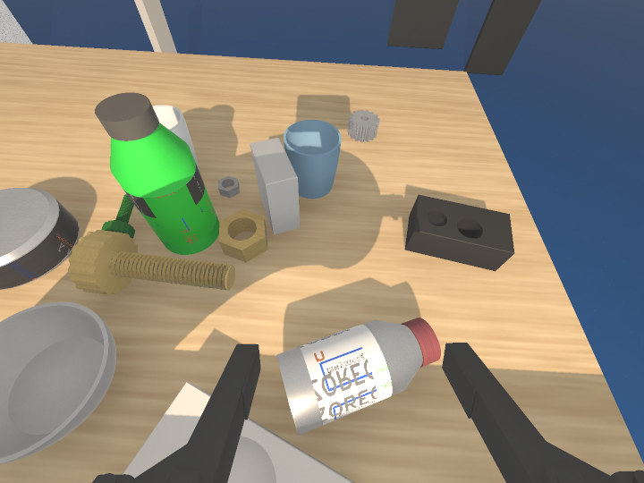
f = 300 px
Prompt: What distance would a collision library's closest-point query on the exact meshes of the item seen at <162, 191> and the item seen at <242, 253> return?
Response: 5mm

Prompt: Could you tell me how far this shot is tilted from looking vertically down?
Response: 34 deg

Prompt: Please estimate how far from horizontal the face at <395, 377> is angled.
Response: 44 deg

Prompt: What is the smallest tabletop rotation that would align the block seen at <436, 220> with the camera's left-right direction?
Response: 15 deg

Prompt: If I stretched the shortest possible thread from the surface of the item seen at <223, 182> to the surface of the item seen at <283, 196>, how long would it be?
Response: 22mm

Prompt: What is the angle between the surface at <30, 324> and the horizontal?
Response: 74 deg

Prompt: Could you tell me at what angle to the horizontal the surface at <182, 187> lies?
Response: 89 deg

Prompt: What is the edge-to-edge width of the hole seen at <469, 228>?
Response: 22mm

